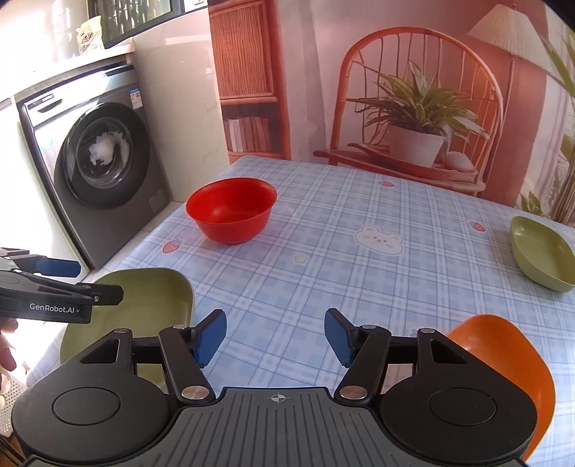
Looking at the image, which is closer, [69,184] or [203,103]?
[69,184]

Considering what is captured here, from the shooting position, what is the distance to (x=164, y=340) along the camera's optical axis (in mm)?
80

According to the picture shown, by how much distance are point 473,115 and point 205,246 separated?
24.81 inches

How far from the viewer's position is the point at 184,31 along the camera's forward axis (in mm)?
804

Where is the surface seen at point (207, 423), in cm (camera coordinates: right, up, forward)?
(-1.4, -3.6, 4.6)

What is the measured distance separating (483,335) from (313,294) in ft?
0.607

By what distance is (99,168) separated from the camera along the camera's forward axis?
1.004m

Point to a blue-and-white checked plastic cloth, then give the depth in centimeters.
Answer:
(359, 273), 29.8 centimeters

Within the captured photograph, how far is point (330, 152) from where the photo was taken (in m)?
0.666

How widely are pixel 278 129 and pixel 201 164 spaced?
708 millimetres

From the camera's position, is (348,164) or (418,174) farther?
(348,164)

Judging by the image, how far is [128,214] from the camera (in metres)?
1.193

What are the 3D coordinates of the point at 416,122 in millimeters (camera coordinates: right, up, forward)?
(326, 296, 510)

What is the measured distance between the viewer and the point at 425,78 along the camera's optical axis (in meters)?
0.433

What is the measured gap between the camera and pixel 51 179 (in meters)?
0.763

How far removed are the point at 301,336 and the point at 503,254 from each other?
1.071 feet

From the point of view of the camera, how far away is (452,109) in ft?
1.469

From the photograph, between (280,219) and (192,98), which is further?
(192,98)
